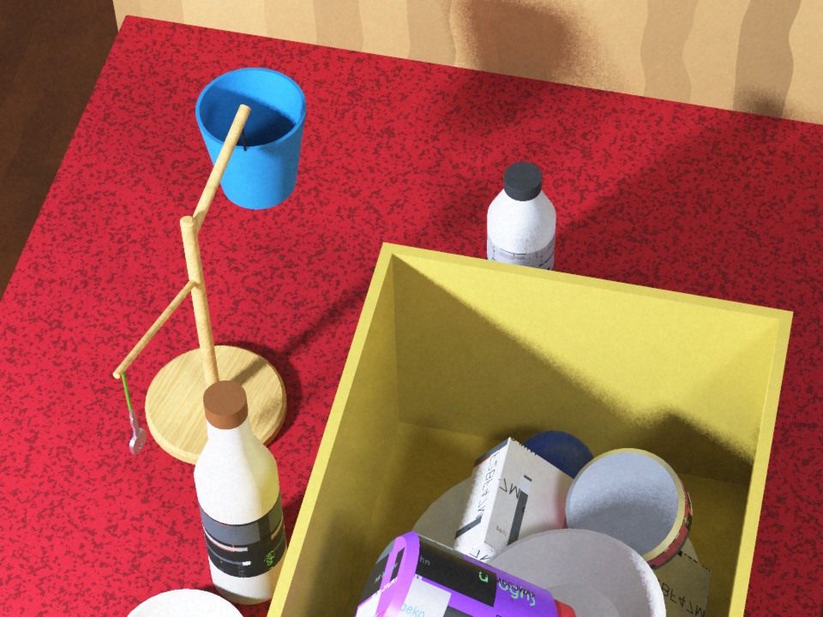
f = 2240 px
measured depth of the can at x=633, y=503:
5.1 feet
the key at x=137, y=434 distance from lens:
5.5 feet
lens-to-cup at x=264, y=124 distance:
5.8 feet
